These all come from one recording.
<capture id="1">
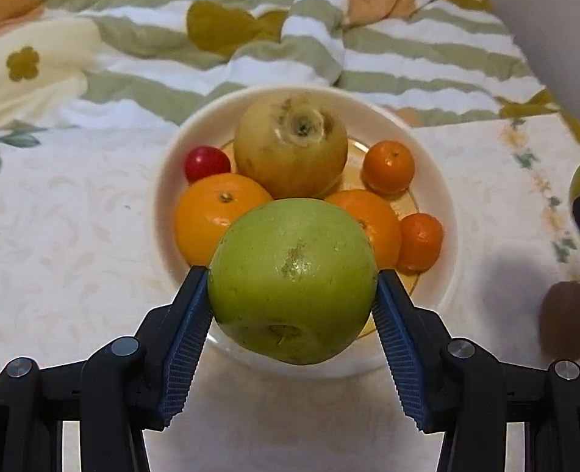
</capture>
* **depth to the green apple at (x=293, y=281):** 9.7 centimeters
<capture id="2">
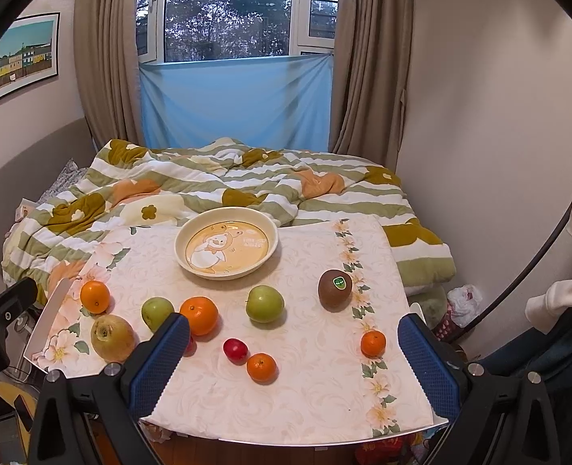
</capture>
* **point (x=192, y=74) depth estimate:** 131.5 centimeters
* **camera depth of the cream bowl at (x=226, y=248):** 47.0 centimeters
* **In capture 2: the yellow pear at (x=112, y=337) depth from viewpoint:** 25.2 centimeters
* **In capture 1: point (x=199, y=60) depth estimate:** 55.2 centimeters
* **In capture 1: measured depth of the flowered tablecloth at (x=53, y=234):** 22.1 centimeters
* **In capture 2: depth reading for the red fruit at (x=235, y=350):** 29.0 centimeters
